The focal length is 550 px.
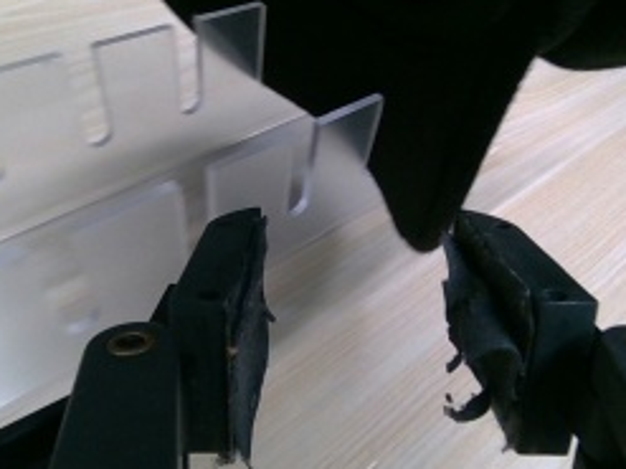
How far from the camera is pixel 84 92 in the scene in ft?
0.590

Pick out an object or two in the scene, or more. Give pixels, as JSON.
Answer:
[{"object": "clear stand", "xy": [29, 216]}]

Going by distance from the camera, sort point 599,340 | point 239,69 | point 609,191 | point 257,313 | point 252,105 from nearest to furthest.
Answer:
point 599,340, point 257,313, point 239,69, point 252,105, point 609,191

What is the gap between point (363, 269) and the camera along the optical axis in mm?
225

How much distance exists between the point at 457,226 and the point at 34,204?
156 mm

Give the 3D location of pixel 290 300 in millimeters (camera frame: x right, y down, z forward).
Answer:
(-9, 25, 209)

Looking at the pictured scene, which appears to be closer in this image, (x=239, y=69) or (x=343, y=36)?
(x=343, y=36)

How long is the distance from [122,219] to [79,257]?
1.4 centimetres

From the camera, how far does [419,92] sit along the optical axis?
0.162 m

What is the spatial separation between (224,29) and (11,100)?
0.077m

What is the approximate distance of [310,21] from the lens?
0.192 meters

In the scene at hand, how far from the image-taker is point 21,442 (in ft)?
0.218

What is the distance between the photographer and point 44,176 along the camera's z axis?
191 mm

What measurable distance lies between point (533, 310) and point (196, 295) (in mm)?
47

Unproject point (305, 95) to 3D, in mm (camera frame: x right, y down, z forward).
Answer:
(-3, -55, 215)

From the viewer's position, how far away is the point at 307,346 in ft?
0.653

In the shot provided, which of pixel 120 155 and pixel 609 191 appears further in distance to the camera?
pixel 609 191

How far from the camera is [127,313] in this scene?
162 millimetres
